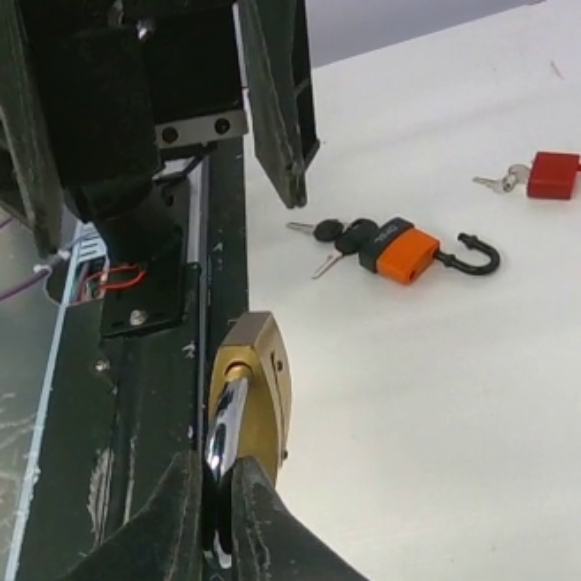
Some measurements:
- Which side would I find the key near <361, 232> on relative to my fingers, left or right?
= right
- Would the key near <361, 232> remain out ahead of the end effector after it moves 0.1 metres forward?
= Yes
